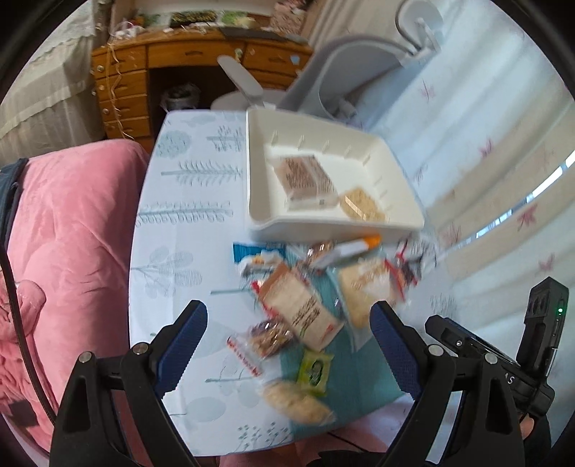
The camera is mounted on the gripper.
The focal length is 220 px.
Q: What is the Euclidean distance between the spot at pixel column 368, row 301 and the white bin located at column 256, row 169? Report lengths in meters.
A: 0.304 meters
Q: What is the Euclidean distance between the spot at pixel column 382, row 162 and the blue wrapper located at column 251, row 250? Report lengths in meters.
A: 0.363 meters
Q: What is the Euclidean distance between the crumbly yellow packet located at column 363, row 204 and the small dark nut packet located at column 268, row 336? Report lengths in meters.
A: 0.294 meters
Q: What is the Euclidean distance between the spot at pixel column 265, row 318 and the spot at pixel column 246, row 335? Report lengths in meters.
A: 0.036 meters
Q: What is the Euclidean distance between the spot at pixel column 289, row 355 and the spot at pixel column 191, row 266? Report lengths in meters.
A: 0.186 meters
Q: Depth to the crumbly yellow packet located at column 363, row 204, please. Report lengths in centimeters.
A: 40.3 centimeters
